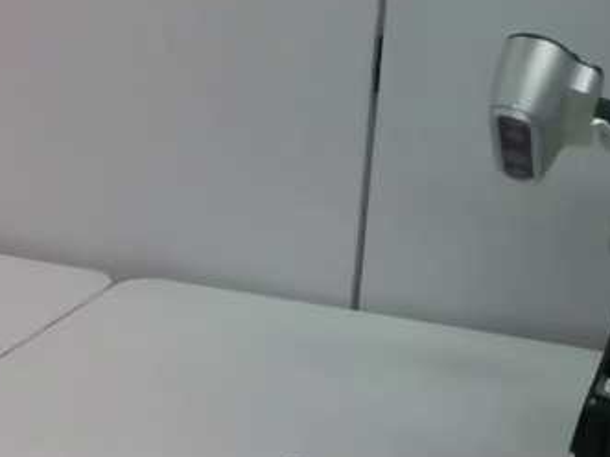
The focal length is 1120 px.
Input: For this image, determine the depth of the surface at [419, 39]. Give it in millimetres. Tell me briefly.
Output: The surface at [419, 39] lies at roughly 798 mm from the camera.
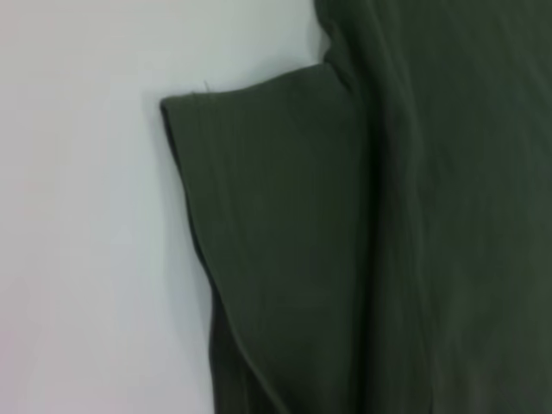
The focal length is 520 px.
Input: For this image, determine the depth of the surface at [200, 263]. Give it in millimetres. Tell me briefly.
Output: The surface at [200, 263] lies at roughly 204 mm from the camera.
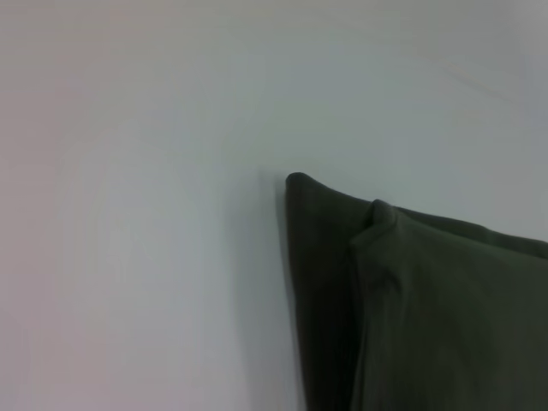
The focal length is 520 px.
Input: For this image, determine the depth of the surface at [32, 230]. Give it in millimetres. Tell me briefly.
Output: The surface at [32, 230] lies at roughly 201 mm from the camera.
